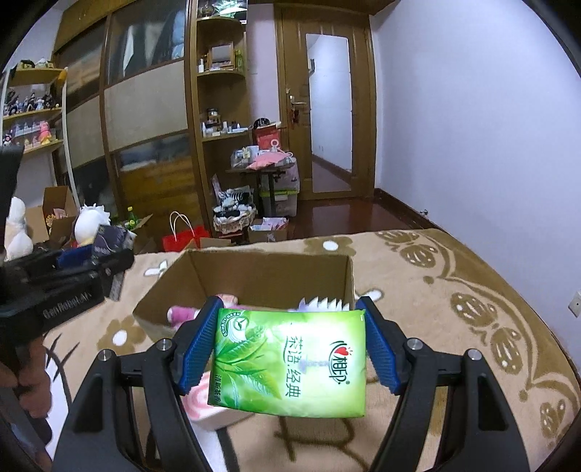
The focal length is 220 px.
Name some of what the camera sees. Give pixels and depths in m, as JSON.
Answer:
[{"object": "green tissue pack", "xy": [290, 359], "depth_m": 0.088}, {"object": "tan flower-patterned blanket", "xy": [453, 290], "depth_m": 0.332}, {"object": "box", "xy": [268, 275], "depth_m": 0.315}]

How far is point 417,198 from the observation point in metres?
1.574

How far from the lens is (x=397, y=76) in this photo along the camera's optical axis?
1373mm

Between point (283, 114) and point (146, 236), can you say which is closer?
point (146, 236)

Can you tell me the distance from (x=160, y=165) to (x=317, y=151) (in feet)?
4.557

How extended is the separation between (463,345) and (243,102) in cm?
170.9

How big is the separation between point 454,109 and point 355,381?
1590 mm

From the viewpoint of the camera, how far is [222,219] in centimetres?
133.6

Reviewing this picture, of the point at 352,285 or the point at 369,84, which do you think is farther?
the point at 369,84

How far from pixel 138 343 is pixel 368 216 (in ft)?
6.078

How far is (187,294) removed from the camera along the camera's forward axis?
320 mm

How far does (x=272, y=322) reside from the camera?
9.9 cm

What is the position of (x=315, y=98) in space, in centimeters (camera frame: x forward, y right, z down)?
(175.2, 23.3, -130.2)

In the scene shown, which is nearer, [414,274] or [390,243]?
[414,274]

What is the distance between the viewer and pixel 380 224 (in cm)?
170.5

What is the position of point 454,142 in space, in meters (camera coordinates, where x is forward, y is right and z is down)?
(1.041, 1.046, -0.625)

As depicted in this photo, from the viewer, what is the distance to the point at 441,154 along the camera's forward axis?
1.197m

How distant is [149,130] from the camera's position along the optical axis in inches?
43.42
